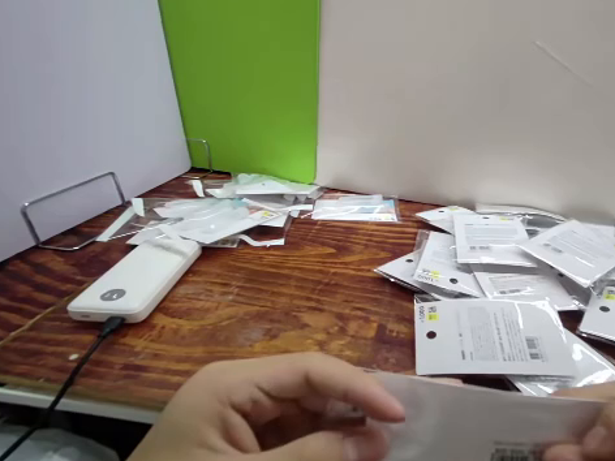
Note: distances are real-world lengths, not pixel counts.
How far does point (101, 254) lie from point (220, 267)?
0.15 metres

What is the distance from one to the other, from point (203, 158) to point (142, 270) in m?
0.41

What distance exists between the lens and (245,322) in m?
0.43

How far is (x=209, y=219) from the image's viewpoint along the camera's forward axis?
0.58 metres

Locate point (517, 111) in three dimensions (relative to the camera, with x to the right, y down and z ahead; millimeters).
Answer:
(309, -232, 543)

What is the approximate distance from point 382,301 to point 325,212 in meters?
0.25

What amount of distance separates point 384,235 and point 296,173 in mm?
243

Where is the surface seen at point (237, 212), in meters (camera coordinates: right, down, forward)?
(-0.093, -0.037, 0.595)

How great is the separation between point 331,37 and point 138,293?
505 millimetres

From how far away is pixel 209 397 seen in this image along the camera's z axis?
161 mm

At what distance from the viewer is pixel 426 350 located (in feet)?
1.21

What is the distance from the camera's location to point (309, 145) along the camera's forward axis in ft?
2.27

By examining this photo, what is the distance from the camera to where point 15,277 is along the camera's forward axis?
52.0 centimetres

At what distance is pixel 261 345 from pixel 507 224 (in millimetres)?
337

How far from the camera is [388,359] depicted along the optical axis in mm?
379

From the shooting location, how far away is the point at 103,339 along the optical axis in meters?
0.41

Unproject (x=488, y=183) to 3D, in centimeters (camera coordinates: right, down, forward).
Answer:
(29.4, -10.0, 62.2)

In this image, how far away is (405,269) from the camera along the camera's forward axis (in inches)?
18.34
